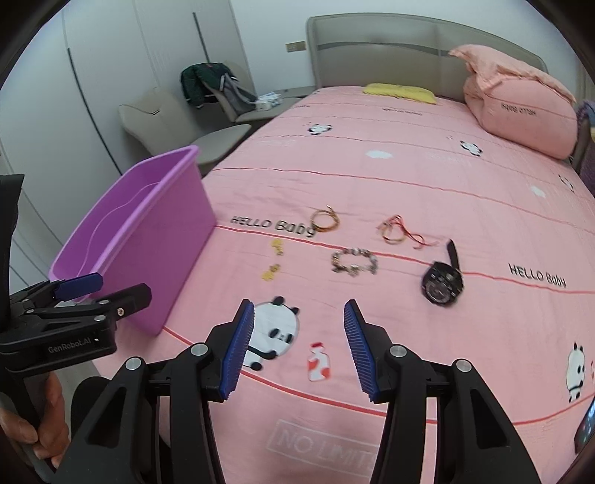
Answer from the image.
(1) How far away from the viewer does the black watch at (x=443, y=281) sit? Use metres.
Solution: 0.276 m from the camera.
(2) the camera and the spot at (x=132, y=223) more than 0.37 m apart? Answer yes or no.
Solution: no
(3) The spot at (x=303, y=156) — depth? Use metres.
Solution: 0.646 m or so.
(4) Can you tell how far the spot at (x=375, y=322) is from the camera? Use metres.
Solution: Its depth is about 0.298 m.
(5) Say the depth of the spot at (x=321, y=445). Use metres.
Solution: It's about 0.200 m away.
